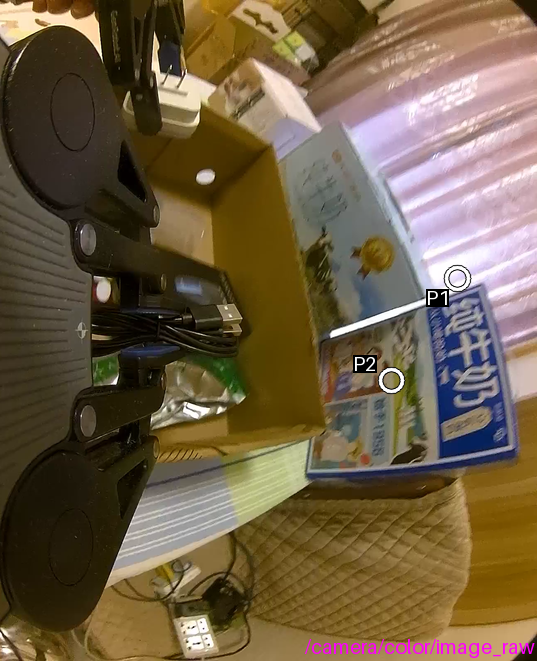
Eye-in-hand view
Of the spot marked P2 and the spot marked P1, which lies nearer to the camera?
The spot marked P2
